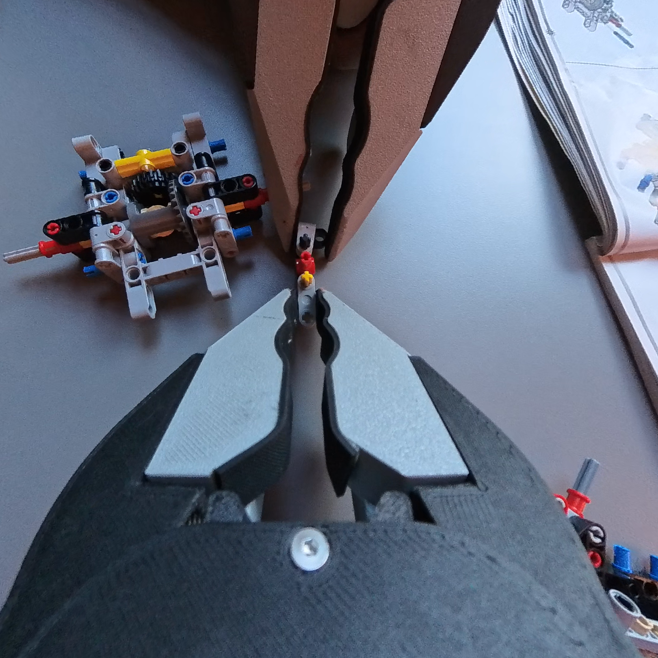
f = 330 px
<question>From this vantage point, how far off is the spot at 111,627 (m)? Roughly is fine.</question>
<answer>0.04 meters</answer>
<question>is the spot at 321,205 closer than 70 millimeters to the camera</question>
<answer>No</answer>
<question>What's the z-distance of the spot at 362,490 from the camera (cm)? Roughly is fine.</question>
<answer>7 centimeters</answer>
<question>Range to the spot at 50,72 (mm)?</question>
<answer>165 millimeters</answer>
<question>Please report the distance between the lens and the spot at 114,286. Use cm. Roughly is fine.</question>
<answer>14 centimeters</answer>
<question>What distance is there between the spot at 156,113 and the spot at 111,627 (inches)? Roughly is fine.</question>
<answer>8 inches</answer>
